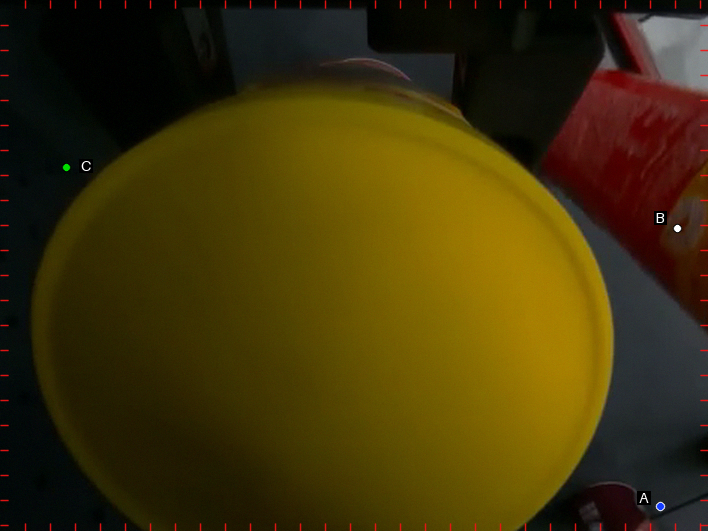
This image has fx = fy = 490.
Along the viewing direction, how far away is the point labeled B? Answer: That's 117 millimeters.
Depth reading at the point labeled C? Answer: About 306 millimeters from the camera.
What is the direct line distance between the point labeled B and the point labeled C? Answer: About 319 millimeters.
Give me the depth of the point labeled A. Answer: It's roughly 421 millimeters from the lens.
